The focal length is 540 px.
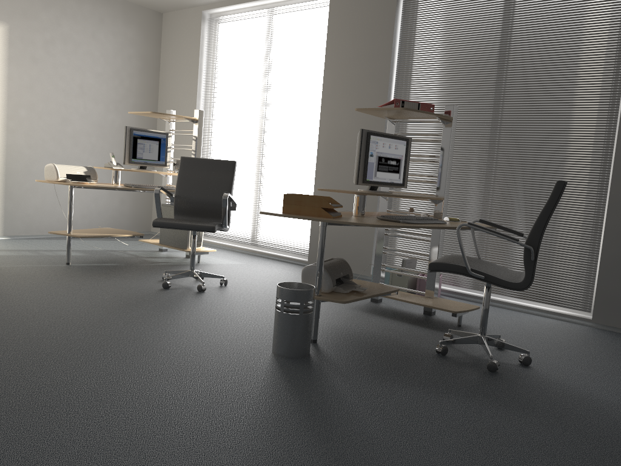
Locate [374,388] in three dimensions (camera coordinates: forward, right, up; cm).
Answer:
(251, 30, -73)

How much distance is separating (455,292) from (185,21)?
4.87 meters

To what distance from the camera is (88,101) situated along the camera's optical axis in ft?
21.6

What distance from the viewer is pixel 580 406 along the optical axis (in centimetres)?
250

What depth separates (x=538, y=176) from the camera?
442 cm

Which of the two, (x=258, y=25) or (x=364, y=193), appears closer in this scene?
(x=364, y=193)

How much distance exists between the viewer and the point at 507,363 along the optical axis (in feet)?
10.1

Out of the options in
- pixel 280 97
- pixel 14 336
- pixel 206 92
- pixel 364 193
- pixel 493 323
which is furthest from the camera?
pixel 206 92

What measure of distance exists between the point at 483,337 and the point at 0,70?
18.3ft

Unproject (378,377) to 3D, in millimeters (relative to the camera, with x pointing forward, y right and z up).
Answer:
(2668, 338, -715)

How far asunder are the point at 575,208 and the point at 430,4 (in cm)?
227

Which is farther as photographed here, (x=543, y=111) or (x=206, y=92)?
(x=206, y=92)

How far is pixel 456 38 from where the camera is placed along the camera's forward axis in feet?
15.8

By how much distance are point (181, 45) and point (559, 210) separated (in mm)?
5102

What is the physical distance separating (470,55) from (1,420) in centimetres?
440

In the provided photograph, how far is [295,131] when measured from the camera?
613 centimetres

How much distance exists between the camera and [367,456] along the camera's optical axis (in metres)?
1.88

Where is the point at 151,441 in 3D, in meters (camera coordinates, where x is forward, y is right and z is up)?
(1.86, -0.55, -0.72)

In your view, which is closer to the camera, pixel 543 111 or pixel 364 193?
pixel 364 193

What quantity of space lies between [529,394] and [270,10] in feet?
16.7

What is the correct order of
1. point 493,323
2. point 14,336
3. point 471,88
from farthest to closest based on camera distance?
point 471,88 > point 493,323 > point 14,336

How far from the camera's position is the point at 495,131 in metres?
4.63

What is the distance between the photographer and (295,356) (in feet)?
9.32
